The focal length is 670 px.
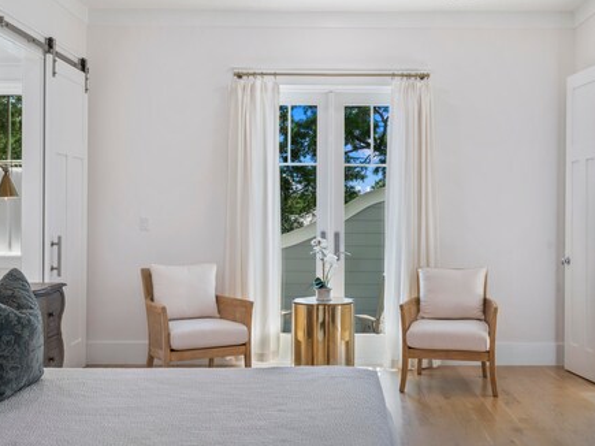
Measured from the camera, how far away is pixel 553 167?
5452 mm

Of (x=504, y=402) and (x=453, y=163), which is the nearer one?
(x=504, y=402)

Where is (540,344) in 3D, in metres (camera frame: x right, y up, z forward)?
(2.04, -1.02, 5.47)

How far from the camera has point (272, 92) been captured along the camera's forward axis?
18.0 ft

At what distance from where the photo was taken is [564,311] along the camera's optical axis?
5.38 meters

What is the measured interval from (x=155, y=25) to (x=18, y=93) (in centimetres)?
140

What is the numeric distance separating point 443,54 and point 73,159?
10.2 ft

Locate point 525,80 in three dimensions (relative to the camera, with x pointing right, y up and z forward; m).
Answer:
(1.92, 1.20, 5.45)

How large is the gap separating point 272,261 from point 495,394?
2024 millimetres

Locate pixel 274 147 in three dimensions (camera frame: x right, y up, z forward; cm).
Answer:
(-19, 62, 549)

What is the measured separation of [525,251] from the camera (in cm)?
547

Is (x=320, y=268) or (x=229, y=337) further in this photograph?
(x=320, y=268)

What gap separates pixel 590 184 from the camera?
4871 mm

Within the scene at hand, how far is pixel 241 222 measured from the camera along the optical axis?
5.44 m

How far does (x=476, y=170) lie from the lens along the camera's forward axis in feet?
18.0

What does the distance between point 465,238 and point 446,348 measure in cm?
124

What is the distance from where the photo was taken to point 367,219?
5.64 meters

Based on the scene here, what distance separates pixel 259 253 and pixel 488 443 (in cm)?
253

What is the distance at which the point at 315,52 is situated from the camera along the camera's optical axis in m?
5.55

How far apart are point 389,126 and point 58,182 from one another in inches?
102
